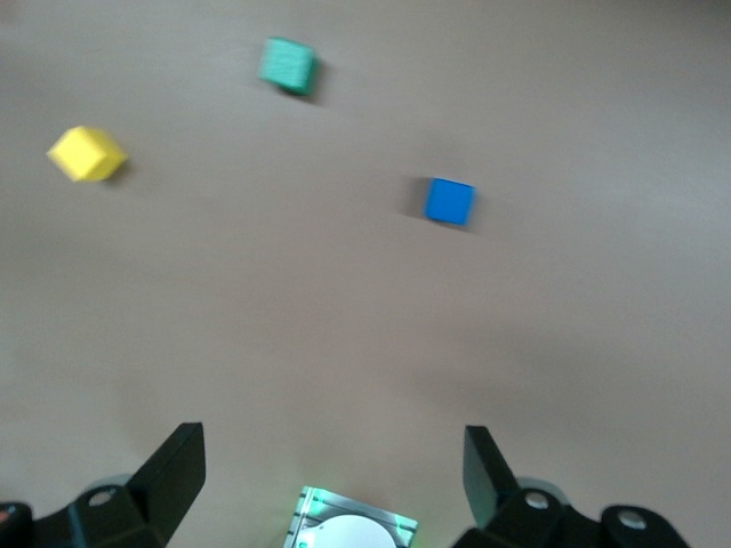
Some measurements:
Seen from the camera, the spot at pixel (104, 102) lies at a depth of 60 centimetres.
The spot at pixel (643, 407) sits 63 centimetres from the camera.
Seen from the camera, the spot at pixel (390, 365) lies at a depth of 65 centimetres.
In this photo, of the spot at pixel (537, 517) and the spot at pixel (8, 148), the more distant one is the spot at pixel (8, 148).
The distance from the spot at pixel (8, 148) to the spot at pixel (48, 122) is 8 centimetres.
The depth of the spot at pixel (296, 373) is 66 centimetres.
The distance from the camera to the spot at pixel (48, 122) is 61 centimetres.
